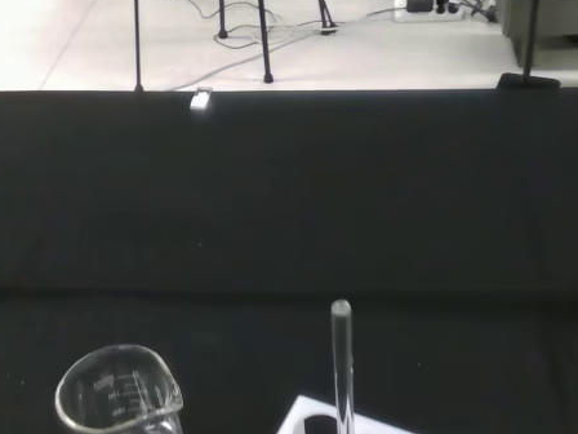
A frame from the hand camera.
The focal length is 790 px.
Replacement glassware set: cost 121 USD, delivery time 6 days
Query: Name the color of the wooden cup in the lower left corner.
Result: It's clear glass, not wood.
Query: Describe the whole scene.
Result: A black surface fills most of the view, with a clear glass beaker at the lower left and an upright clear glass rod or tube near the bottom center, beside a white piece with a dark round hole. Beyond the far edge is a pale floor with thin dark legs, loose cables and a power strip.
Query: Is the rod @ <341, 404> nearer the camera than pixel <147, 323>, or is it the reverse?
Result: rod @ <341, 404>
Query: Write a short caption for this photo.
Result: Lab glassware on a black surface
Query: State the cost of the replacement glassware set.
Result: 121 USD
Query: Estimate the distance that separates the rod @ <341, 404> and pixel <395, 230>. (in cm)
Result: 38.6
